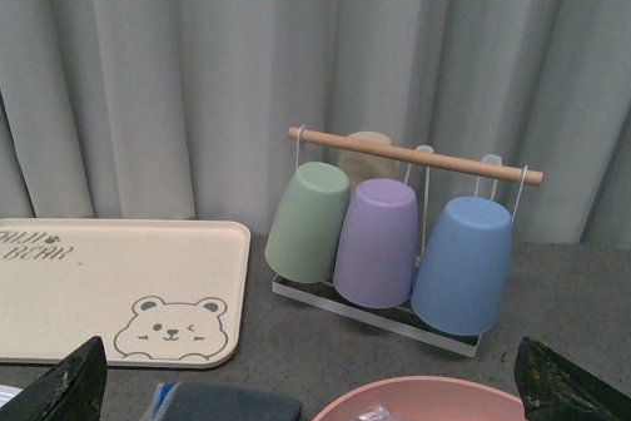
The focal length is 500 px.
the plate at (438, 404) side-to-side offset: 11.3cm to the right.
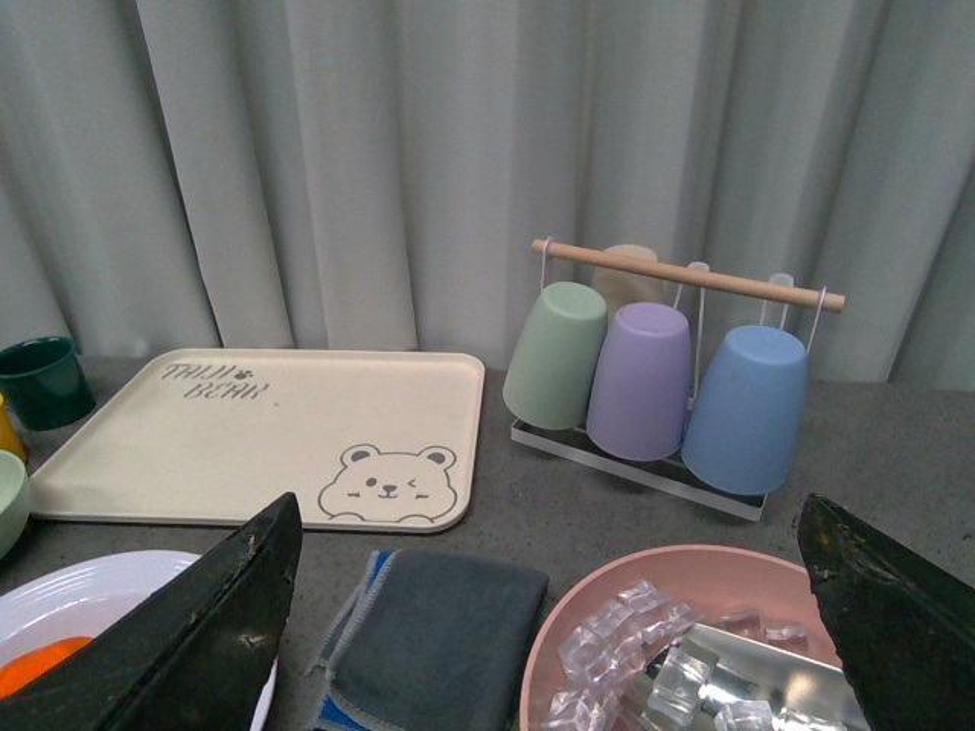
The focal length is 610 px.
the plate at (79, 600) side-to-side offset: 27.7cm to the left.
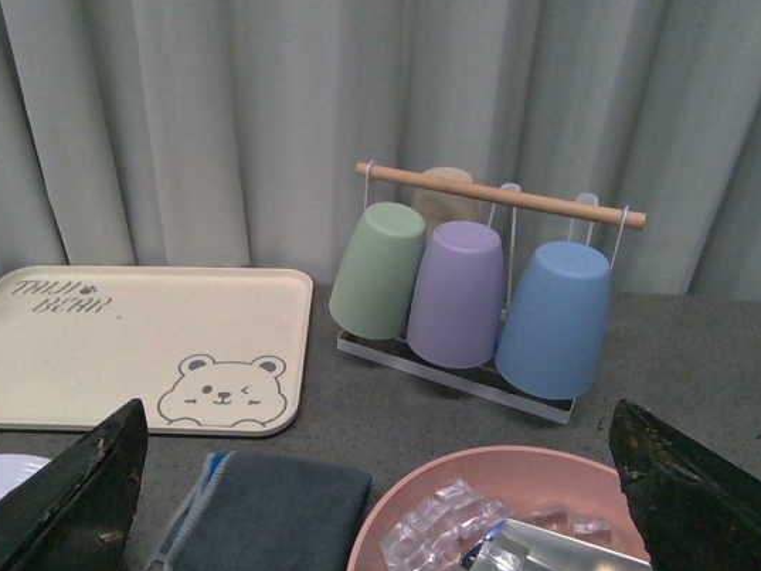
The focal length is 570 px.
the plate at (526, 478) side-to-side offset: 11.4cm to the right.
